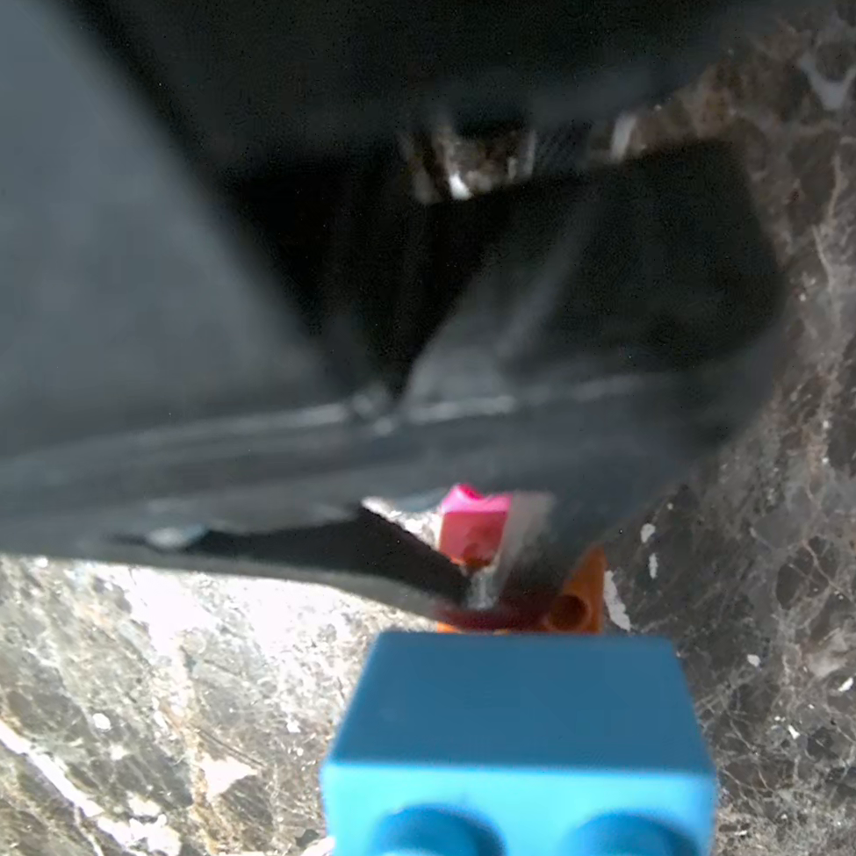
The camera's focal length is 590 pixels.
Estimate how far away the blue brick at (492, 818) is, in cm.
4.7
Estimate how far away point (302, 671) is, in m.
0.163
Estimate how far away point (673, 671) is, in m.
0.056
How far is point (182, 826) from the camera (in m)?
0.186
